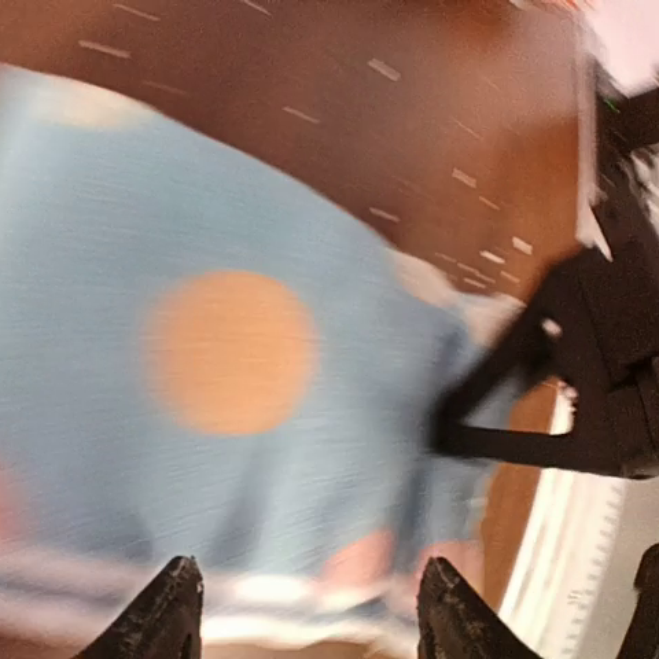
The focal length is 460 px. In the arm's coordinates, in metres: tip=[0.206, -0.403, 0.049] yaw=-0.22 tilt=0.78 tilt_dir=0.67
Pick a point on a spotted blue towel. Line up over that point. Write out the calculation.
Spotted blue towel: at (169, 357)
Where the gripper would land: (235, 539)
Gap right in the picture ≈ -0.021 m
Gap up in the picture ≈ 0.053 m
Picture right, in the arm's axes = (cos(yaw), sin(yaw)) = (cos(-0.22), sin(-0.22)) = (0.976, -0.218)
Picture up, in the arm's axes = (-sin(yaw), cos(yaw)) = (0.218, 0.976)
Move = gap right × picture right + gap up × picture up = -0.021 × (0.976, -0.218) + 0.053 × (0.218, 0.976) = (-0.009, 0.056) m
New position = tip + move = (0.206, -0.403) + (-0.009, 0.056) = (0.197, -0.347) m
Distance to move = √((-0.009)² + 0.056²) = 0.057 m
Lined up to begin with (within 0.02 m)? 0.057 ≥ 0.02, so no
